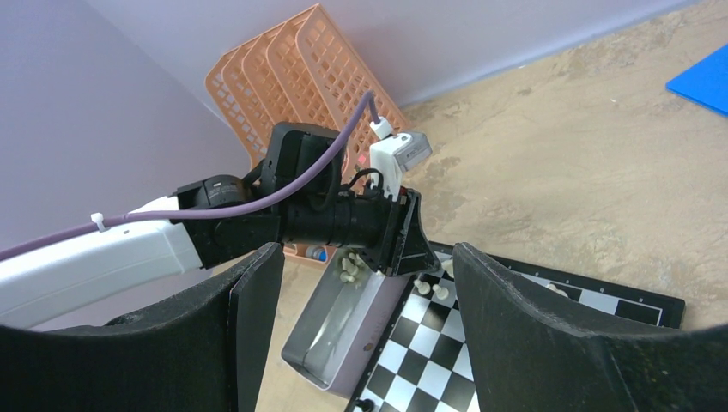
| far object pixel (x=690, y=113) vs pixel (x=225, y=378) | Pixel (x=690, y=113). |
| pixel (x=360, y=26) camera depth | 671 mm. |
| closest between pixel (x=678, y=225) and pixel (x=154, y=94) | Pixel (x=678, y=225). |
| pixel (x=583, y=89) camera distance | 526 mm. |
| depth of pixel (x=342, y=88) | 599 mm. |
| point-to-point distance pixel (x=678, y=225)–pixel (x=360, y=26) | 566 mm. |
